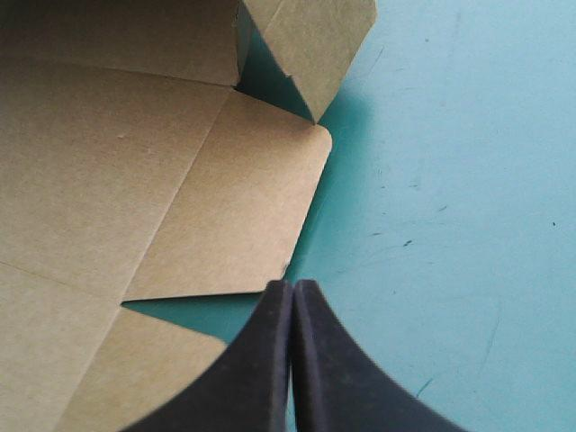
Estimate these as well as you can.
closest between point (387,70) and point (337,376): point (337,376)
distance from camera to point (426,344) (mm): 227
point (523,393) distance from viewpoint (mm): 213
